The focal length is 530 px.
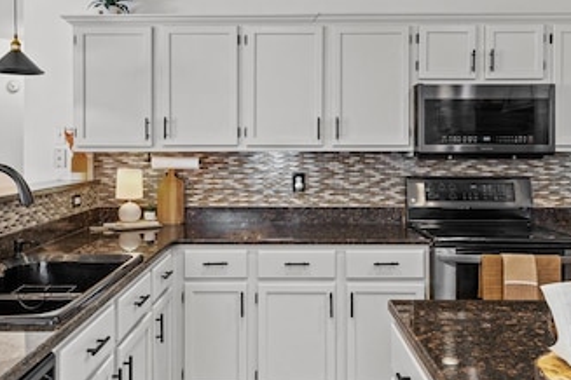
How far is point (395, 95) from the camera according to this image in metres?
3.09

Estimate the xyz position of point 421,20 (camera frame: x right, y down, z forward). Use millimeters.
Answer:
(786, -989, 3025)

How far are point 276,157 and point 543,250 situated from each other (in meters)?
1.60

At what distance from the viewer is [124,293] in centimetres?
203

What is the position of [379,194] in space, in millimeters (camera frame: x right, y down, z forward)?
(602, 18, 3448)

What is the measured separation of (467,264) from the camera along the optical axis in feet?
9.16

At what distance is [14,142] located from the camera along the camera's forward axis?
18.9 ft

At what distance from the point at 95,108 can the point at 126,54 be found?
369 mm

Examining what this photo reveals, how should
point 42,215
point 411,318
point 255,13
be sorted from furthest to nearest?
point 255,13, point 42,215, point 411,318

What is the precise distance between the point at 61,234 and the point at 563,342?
2514 millimetres

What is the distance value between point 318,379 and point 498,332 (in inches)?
66.7

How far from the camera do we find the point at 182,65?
10.1 feet

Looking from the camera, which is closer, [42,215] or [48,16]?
[42,215]

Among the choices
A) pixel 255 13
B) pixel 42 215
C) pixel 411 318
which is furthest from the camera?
pixel 255 13

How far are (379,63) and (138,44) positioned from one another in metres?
1.41

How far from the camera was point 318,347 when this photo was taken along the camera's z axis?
2942 mm

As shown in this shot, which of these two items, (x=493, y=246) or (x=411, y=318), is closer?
(x=411, y=318)

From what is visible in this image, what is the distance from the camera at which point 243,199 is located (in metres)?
3.45

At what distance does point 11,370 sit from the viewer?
1.20 m

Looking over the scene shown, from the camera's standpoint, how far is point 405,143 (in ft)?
10.2

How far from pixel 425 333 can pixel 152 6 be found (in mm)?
2752

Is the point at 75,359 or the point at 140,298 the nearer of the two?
the point at 75,359

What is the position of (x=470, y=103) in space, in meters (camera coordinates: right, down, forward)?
(1.06, -0.50, 3.05)
